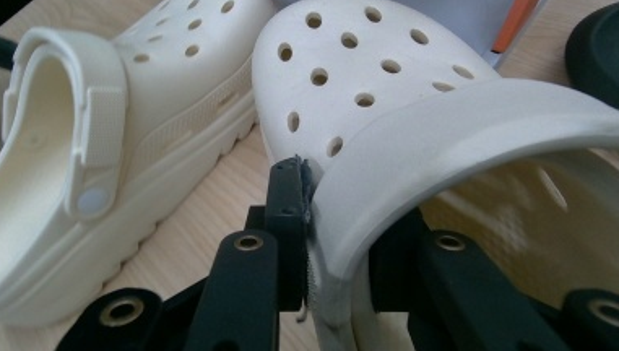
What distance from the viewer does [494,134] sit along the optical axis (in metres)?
0.067

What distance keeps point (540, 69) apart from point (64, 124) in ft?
0.959

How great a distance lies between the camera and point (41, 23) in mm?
377

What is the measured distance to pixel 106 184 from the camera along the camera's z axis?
0.176 m

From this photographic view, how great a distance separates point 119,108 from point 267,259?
0.440 ft

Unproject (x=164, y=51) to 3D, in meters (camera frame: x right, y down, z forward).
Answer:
(-0.079, -0.068, 0.188)

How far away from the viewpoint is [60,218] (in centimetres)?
17.3

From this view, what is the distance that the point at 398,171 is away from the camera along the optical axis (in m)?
0.071

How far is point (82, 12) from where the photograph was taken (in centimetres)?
36.7

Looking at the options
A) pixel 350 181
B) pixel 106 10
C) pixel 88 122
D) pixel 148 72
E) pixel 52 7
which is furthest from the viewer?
pixel 52 7

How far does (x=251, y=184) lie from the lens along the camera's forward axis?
0.222 meters

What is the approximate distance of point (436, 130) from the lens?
0.072 metres

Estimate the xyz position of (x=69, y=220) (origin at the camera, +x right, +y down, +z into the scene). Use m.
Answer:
(-0.123, 0.023, 0.176)

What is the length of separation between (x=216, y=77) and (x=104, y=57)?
58 mm

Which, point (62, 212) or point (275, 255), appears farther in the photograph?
point (62, 212)

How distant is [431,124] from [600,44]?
168 mm

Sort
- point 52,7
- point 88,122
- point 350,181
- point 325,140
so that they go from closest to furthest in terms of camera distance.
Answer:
point 350,181 → point 325,140 → point 88,122 → point 52,7

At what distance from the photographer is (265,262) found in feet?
0.216

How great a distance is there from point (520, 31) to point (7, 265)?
1.018 ft

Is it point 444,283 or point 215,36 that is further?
point 215,36

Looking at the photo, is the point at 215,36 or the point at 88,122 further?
the point at 215,36

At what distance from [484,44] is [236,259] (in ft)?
0.687

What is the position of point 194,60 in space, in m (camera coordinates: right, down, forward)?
(-0.063, -0.063, 0.190)
